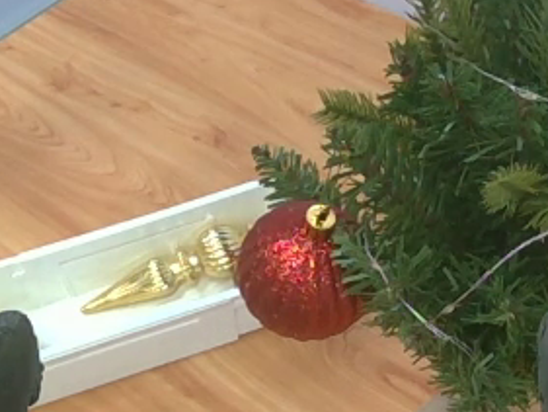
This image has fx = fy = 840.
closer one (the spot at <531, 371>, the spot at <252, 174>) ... the spot at <531, 371>
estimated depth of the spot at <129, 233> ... 632 mm
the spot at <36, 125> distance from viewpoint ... 803 mm
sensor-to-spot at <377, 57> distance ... 824 mm
